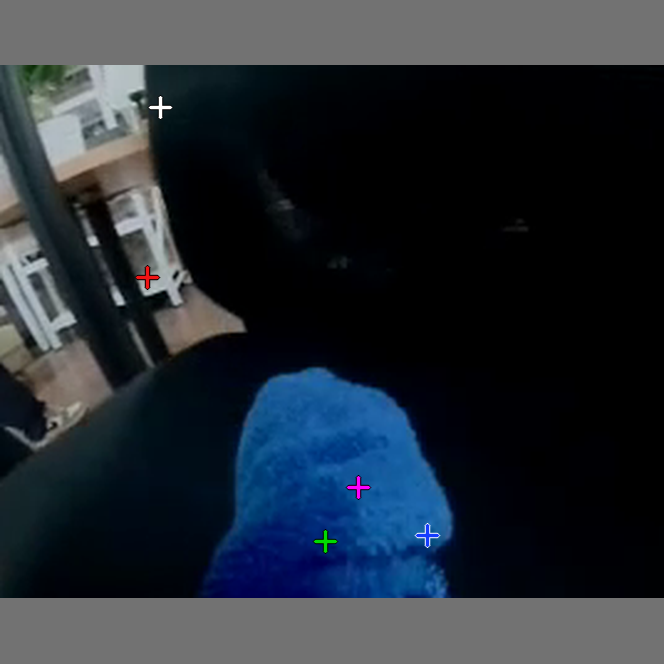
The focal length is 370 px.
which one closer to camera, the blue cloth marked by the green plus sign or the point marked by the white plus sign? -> the blue cloth marked by the green plus sign
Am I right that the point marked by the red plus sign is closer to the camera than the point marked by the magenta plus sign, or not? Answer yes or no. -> no
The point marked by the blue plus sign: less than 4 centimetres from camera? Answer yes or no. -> no
